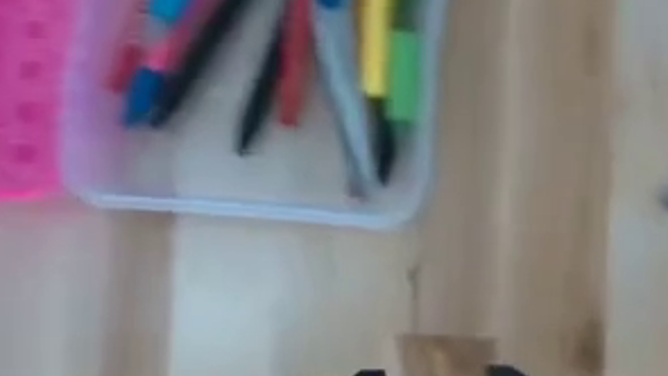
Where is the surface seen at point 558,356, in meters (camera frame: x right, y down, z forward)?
(0.090, 0.067, 0.283)

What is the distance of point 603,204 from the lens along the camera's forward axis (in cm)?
29.3

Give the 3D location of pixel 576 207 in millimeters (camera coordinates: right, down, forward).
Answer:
(98, 8, 293)

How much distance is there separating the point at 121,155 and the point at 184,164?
26mm

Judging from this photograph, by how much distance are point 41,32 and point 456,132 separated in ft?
0.570

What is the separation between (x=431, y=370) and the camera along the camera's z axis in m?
0.285

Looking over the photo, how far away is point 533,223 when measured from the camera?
0.293m

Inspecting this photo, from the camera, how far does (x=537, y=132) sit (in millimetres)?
299

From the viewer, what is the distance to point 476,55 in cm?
30.6

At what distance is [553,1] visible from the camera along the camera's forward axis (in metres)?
0.309

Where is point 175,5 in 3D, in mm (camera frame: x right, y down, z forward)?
(-60, -69, 294)

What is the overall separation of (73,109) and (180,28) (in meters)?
0.053

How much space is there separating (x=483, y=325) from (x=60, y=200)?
0.179 meters

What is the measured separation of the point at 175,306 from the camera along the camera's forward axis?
295mm

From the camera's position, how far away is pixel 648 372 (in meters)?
0.280

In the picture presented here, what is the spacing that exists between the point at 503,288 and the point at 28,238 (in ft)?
0.634

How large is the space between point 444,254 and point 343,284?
0.043 metres

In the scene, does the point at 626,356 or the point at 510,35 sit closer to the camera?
the point at 626,356

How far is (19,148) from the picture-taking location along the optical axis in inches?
12.04
